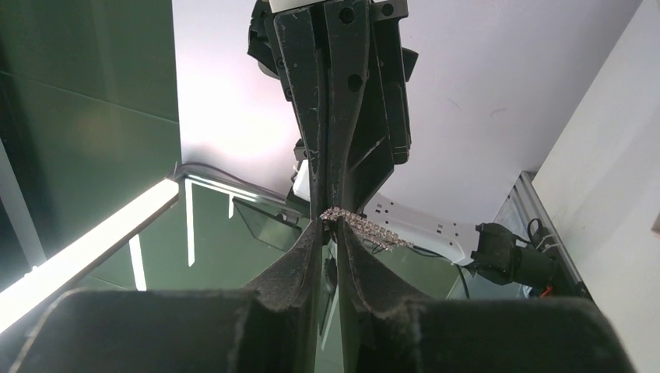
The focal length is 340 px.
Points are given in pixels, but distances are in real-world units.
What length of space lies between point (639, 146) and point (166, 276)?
5.812ft

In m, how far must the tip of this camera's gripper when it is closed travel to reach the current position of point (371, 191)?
0.05

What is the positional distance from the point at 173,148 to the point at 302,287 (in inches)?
51.03

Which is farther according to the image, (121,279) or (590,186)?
(121,279)

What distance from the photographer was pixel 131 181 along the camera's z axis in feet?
4.53

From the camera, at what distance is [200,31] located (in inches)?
31.62

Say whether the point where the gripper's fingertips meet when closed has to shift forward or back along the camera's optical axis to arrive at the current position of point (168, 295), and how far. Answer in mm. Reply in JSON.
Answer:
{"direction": "back", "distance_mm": 116}

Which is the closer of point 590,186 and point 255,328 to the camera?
point 255,328

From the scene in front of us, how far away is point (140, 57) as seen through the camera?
106.8 centimetres

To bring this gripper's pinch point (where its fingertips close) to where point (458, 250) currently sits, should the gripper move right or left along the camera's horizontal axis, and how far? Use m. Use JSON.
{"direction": "right", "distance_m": 0.205}

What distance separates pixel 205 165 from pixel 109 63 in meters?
0.51

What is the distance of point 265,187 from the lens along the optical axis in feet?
3.29

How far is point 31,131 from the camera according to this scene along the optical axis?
137.9 cm

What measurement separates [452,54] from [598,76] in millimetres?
266

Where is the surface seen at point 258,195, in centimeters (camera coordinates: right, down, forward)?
(-21.7, 2.6, 98.8)

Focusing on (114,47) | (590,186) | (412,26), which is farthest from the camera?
(114,47)

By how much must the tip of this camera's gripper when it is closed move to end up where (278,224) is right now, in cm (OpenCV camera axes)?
(-15.0, 8.9, 78.3)

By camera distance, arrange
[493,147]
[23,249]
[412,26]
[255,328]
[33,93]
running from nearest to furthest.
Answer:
[255,328] → [412,26] → [493,147] → [33,93] → [23,249]

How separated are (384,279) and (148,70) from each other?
1.24 m

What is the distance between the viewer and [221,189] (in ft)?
3.31

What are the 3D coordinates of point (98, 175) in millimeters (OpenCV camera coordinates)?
(-997, -49, 1414)

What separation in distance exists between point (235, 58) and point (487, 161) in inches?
26.07

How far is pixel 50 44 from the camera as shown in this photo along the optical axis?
1.14 metres

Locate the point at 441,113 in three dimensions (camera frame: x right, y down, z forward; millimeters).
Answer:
(253, -170, 779)

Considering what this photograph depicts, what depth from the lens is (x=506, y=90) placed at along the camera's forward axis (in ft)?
2.36

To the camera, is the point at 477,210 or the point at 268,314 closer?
the point at 268,314

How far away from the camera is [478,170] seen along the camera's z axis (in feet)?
2.71
